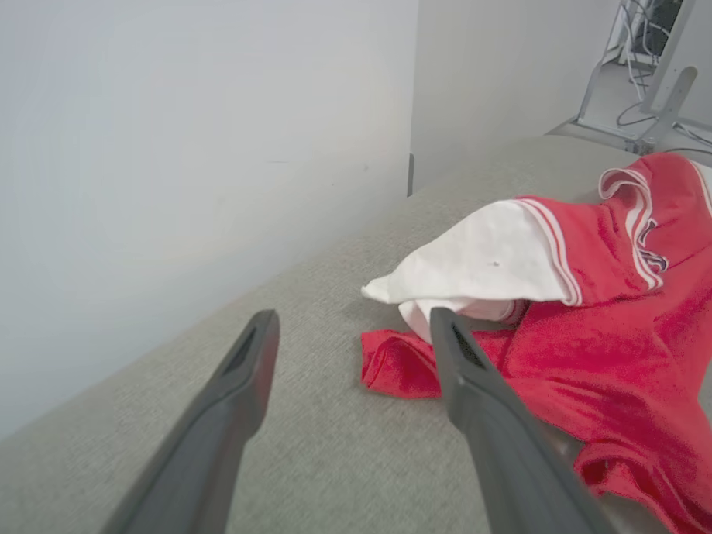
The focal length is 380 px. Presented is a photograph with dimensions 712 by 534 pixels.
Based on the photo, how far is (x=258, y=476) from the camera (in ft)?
0.65

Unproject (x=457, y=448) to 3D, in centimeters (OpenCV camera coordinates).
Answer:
(5.3, 9.6, 20.1)

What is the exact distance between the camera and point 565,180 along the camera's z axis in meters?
0.39

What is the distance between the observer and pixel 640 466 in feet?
0.57

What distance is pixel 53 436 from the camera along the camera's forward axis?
226 mm

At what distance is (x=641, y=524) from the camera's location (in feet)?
0.56

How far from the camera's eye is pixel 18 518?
0.630 ft

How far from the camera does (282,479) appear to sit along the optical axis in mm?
197

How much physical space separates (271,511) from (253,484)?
0.056 feet

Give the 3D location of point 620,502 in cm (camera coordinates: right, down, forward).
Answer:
(12.6, 11.3, 17.7)

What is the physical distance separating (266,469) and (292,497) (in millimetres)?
21

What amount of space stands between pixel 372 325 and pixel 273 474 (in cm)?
10.9

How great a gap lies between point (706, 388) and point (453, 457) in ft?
0.53

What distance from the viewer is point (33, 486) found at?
8.04 inches

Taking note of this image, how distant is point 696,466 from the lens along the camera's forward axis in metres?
0.17

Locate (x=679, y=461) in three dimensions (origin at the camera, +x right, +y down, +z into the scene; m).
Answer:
(0.151, 0.091, 0.171)
